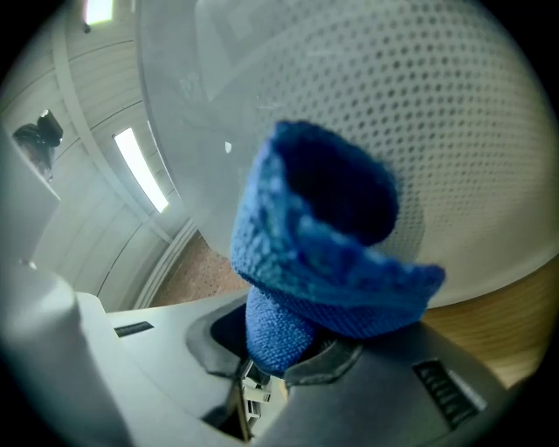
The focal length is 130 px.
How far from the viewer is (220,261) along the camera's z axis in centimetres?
253.6

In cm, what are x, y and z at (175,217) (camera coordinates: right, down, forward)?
(-209.3, -6.7, 239.0)

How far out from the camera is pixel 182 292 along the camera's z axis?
6.759ft

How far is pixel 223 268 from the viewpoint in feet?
8.135

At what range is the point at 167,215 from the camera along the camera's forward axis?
2.119 meters

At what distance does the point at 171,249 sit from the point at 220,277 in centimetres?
107.1

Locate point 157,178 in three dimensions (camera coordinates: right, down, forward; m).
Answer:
(-1.847, -0.664, 1.606)

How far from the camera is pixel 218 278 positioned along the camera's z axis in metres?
2.366

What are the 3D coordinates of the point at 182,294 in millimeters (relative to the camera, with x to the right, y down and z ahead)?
(-1797, 1411, 2030)

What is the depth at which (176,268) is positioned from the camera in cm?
223.7

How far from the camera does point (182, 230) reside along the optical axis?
225.8cm

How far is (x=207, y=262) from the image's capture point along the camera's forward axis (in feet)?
8.076

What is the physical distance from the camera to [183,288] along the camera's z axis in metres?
2.096
